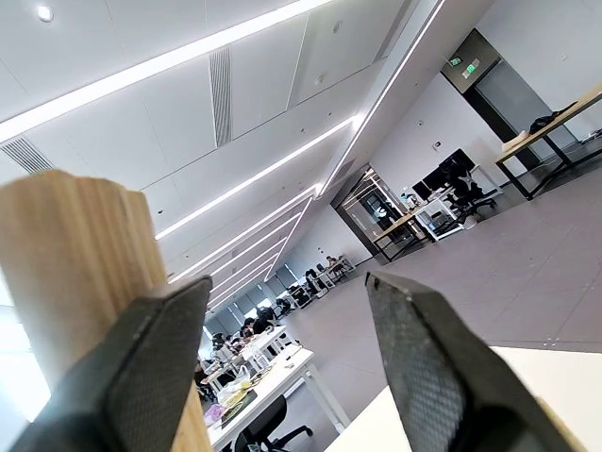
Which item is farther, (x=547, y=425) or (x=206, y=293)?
(x=206, y=293)

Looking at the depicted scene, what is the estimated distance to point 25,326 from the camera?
0.07m

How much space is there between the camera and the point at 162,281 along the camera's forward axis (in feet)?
0.32

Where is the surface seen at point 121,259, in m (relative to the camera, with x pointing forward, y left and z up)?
(0.090, 0.057, -0.011)

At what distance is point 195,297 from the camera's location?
0.275ft

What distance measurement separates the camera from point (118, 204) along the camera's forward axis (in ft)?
0.31

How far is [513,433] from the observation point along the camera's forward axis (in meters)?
0.05

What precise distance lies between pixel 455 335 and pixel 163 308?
69 mm

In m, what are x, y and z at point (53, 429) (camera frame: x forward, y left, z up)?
(0.044, 0.042, -0.034)

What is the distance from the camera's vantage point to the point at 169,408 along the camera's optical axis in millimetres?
70

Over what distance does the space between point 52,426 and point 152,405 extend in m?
0.02

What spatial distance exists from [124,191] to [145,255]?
24 millimetres

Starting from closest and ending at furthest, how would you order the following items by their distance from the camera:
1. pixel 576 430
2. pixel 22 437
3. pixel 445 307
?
pixel 22 437
pixel 445 307
pixel 576 430

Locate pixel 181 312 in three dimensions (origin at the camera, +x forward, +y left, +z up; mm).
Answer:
(76, 32, -24)

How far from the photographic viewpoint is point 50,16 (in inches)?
53.49

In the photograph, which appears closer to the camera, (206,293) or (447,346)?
(447,346)

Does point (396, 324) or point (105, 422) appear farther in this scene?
point (396, 324)

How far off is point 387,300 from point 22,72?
2132 mm

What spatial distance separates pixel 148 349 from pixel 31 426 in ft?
0.07

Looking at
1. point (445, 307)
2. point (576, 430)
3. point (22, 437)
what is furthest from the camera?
point (576, 430)

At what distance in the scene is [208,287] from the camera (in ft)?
0.31

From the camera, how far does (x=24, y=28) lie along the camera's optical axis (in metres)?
1.33
